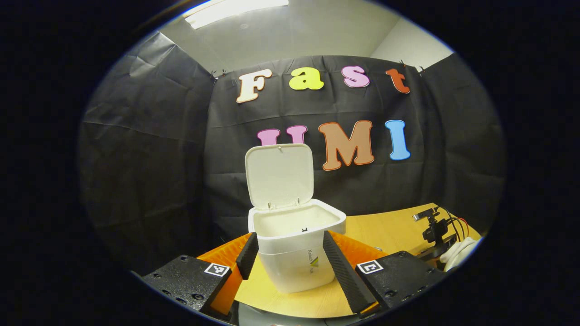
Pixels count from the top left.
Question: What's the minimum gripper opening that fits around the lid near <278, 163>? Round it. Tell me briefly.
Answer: Maybe 19 cm.

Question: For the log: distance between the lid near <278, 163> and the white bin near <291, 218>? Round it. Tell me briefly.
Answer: About 18 cm.

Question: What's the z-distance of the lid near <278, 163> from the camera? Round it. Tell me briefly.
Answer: Roughly 37 cm from the viewpoint.

